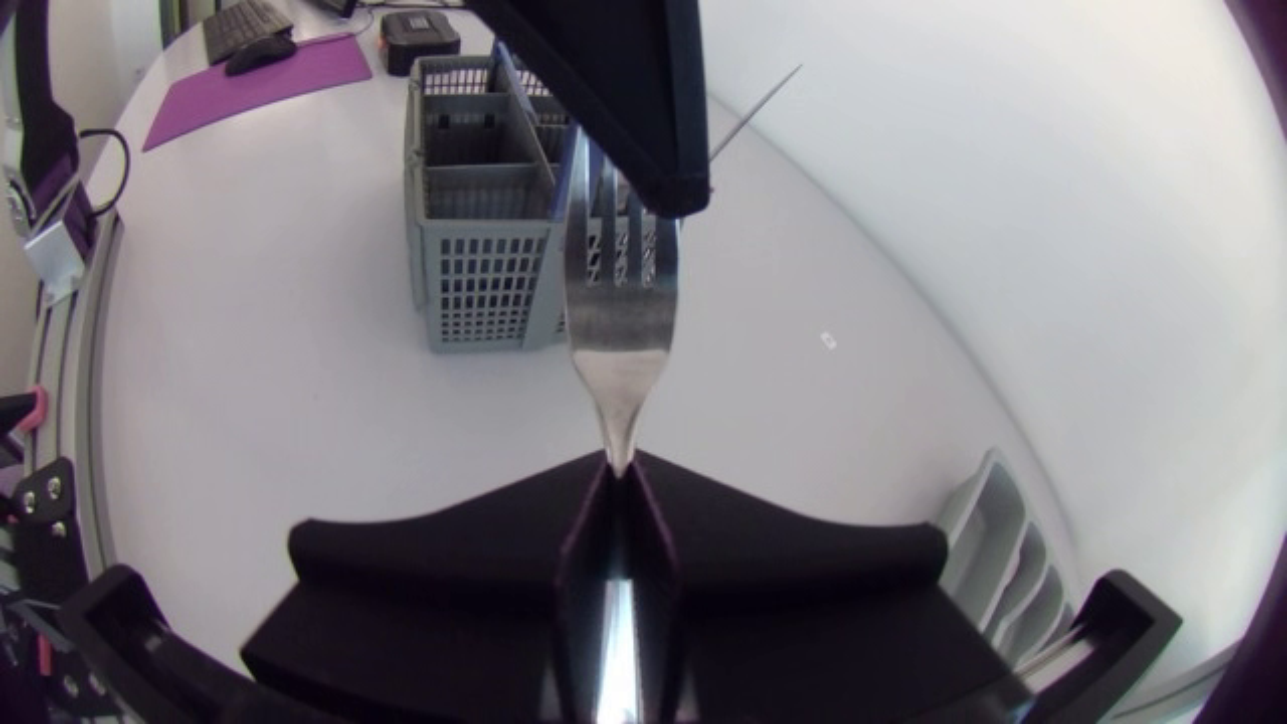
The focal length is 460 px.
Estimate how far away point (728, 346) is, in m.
0.37
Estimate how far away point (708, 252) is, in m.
0.44
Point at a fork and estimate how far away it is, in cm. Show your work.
Pixel: (624, 300)
Opposite edges: (566, 305), (676, 305)
Size in pixels = 676 - 566 = 110 px
Physical size: about 2.4 cm
Depth = focal length * physical size / size in pixels = 460 * 2.4 / 110 = 10.0 cm
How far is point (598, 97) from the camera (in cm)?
7.9
